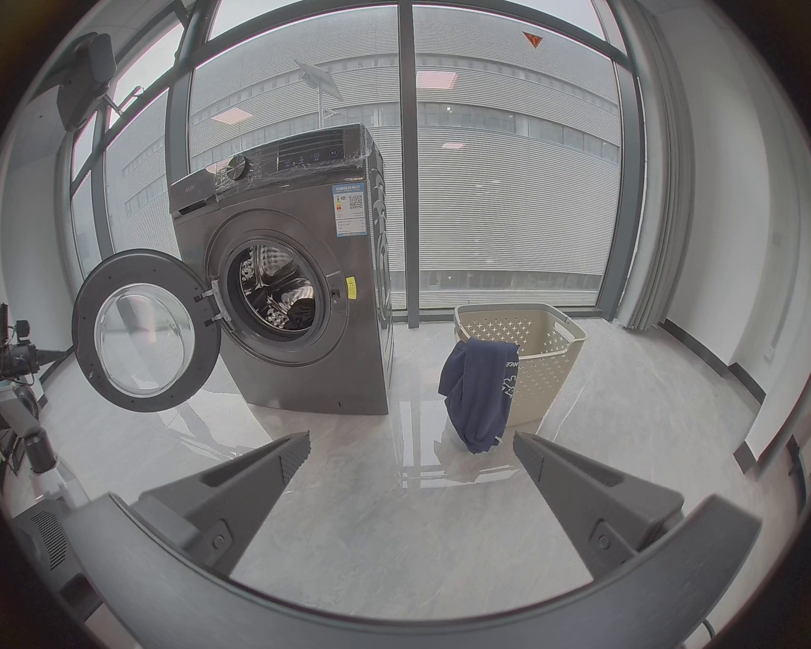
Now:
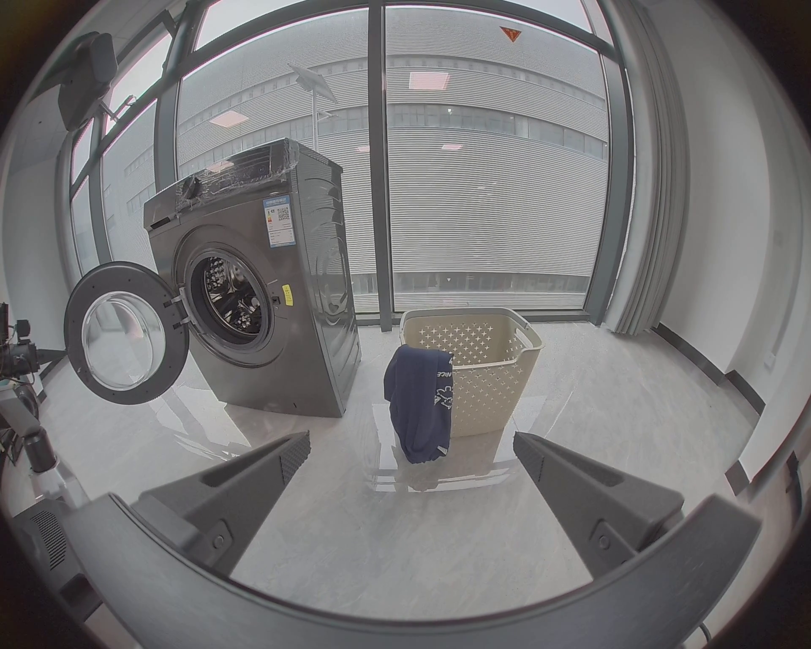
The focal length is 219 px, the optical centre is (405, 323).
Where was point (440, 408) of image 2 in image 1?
[503, 397]
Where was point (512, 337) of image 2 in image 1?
[550, 331]
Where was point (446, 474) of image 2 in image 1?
[493, 464]
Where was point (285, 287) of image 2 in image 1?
[349, 279]
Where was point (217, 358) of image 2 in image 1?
[254, 358]
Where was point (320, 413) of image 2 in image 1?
[366, 412]
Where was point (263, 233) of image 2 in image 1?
[329, 222]
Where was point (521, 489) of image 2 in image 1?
hidden
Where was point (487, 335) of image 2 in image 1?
[526, 329]
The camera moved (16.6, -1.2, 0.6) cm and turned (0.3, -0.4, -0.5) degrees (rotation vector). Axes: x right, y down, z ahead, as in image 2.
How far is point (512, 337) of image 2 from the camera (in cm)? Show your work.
Same point in image 1: (550, 331)
Lens distortion: too large to triangulate
Depth ~ 68.5 cm
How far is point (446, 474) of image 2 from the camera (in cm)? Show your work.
Same point in image 1: (493, 464)
Lens distortion: too large to triangulate
Depth ~ 55.2 cm
